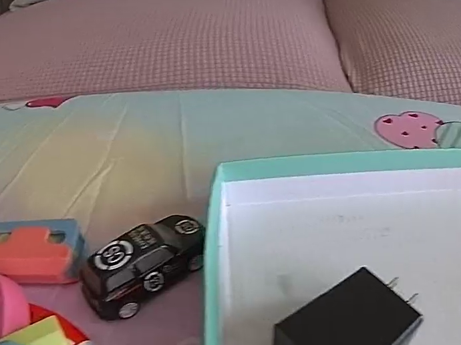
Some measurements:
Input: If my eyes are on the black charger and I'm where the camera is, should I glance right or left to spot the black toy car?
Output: left
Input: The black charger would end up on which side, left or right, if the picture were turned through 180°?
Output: left
